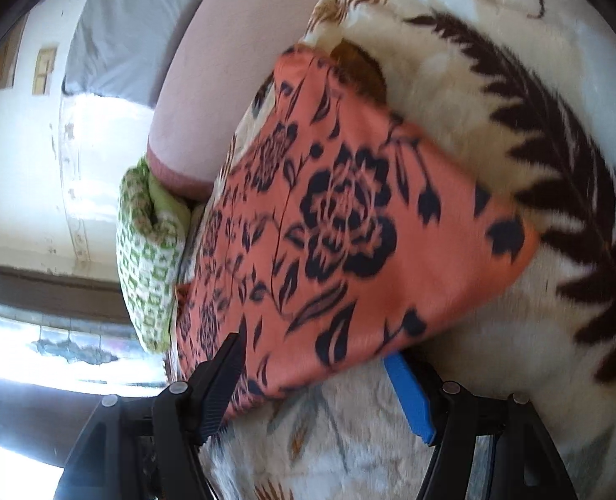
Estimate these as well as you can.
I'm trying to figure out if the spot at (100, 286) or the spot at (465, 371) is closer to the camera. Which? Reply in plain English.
Of the spot at (100, 286) and the spot at (465, 371), the one in front from the camera's view is the spot at (465, 371).

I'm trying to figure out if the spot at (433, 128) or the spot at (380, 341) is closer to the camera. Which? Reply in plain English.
Of the spot at (433, 128) and the spot at (380, 341), the one in front from the camera's view is the spot at (380, 341).

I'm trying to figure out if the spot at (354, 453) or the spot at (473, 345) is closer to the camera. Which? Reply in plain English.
Of the spot at (354, 453) and the spot at (473, 345), the one in front from the camera's view is the spot at (473, 345).

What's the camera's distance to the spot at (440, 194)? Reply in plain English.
The z-distance from the camera to the spot at (440, 194) is 7.4 centimeters.

